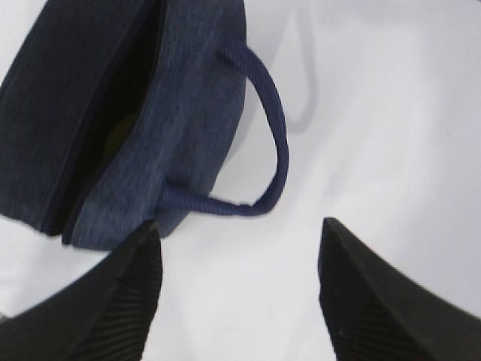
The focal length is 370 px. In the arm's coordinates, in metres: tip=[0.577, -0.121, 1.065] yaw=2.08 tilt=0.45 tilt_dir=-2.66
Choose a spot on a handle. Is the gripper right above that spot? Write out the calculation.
Handle: pixel (234, 50)
Where the gripper would land: (232, 207)
Offset right in the picture ~ 0.002 m
Offset up in the picture ~ 0.103 m
Picture right, in the arm's axes = (cos(yaw), sin(yaw)) = (cos(2.08), sin(2.08)) = (-0.487, 0.873)
Picture up, in the arm's axes = (-sin(yaw), cos(yaw)) = (-0.873, -0.487)
Move = offset right * picture right + offset up * picture up = 0.002 * (-0.487, 0.873) + 0.103 * (-0.873, -0.487) = (-0.091, -0.048) m
Target = tip + move = (0.577, -0.121) + (-0.091, -0.048) = (0.486, -0.169) m
Distance to move = sqrt((-0.091)**2 + (-0.048)**2) = 0.103 m
Lined up (within 0.02 m)? 0.103 >= 0.02, so no
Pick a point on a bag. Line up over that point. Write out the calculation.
Bag: pixel (122, 92)
Where the gripper would land: (232, 207)
Offset right in the picture ~ -0.076 m
Offset up in the picture ~ 0.081 m
Picture right, in the arm's axes = (cos(yaw), sin(yaw)) = (cos(2.08), sin(2.08)) = (-0.487, 0.873)
Picture up, in the arm's axes = (-sin(yaw), cos(yaw)) = (-0.873, -0.487)
Move = offset right * picture right + offset up * picture up = -0.076 * (-0.487, 0.873) + 0.081 * (-0.873, -0.487) = (-0.034, -0.106) m
Target = tip + move = (0.577, -0.121) + (-0.034, -0.106) = (0.543, -0.227) m
Distance to move = sqrt((-0.034)**2 + (-0.106)**2) = 0.111 m
Lined up to begin with (within 0.02 m)? 0.111 >= 0.02, so no
